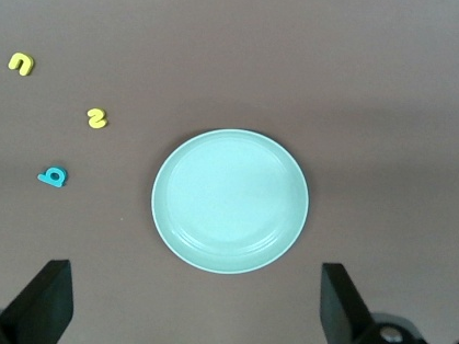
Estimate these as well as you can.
Robot, is the blue plate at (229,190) under 18 cm from your finger tips? -> No.
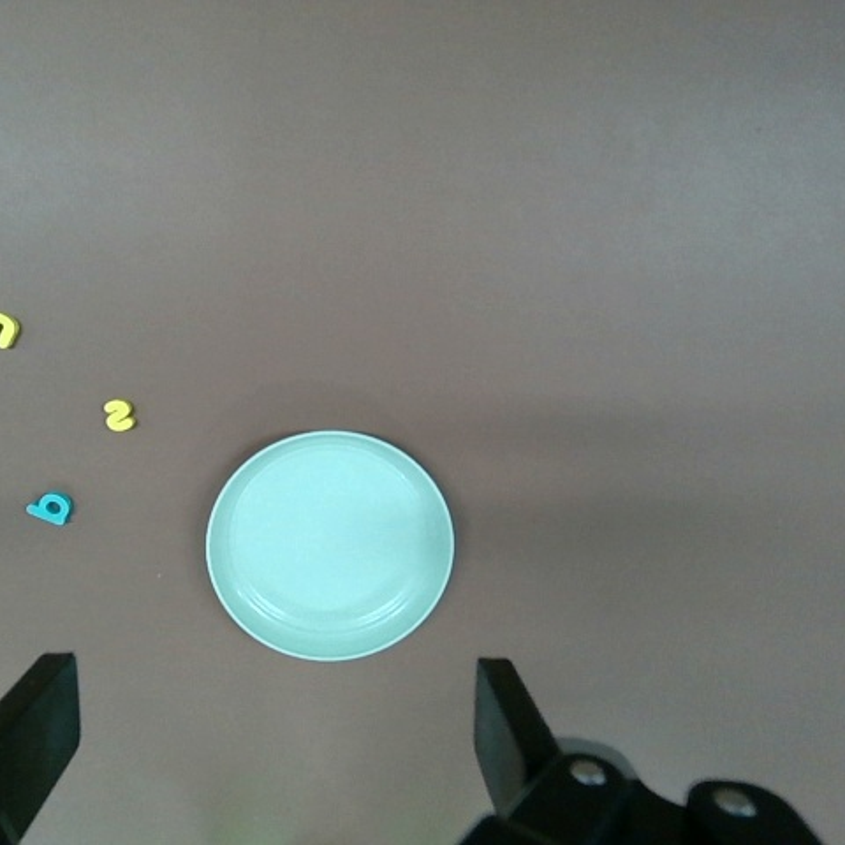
Robot, is the blue plate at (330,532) under 71 cm from your finger tips? -> Yes.
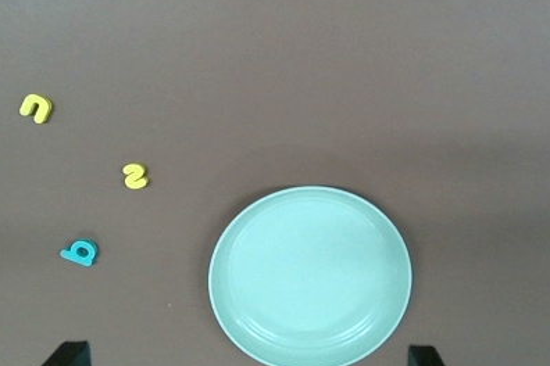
Robot, is the blue plate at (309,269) under 22 cm from your finger tips? -> No.
